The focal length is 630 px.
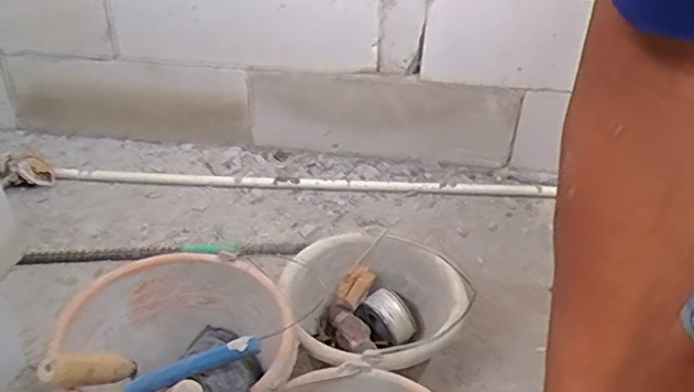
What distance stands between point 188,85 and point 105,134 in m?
0.254

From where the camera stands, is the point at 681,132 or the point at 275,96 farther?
the point at 275,96

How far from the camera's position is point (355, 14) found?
1288 millimetres

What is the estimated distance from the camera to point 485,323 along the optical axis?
1.044 m

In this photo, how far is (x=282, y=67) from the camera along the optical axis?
1.393 metres

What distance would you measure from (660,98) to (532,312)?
829 millimetres

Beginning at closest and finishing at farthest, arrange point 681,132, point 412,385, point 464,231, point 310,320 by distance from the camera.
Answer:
point 681,132 → point 412,385 → point 310,320 → point 464,231

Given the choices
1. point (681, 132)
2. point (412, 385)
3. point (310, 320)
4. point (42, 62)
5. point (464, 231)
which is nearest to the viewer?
point (681, 132)

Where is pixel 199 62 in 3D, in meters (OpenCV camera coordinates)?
(-0.328, -0.298, 1.386)

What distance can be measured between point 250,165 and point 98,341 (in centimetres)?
72.2

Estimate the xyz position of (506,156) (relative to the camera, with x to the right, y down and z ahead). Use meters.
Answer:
(0.357, -0.088, 1.419)

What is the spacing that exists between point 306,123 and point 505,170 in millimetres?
469

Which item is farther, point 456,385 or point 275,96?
point 275,96

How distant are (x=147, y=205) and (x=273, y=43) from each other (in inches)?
17.21

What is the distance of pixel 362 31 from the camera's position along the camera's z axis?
1.310m

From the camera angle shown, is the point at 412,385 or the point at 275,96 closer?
the point at 412,385

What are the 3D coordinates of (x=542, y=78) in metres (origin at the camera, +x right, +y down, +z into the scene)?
(0.410, -0.246, 1.329)

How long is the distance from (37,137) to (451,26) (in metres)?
1.005

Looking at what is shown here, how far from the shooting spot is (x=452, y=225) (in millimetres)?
1280

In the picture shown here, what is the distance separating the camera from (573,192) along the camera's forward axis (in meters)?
0.316

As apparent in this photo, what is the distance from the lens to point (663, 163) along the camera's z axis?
0.300 meters

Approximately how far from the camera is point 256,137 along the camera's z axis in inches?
58.62

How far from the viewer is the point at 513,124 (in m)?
1.383
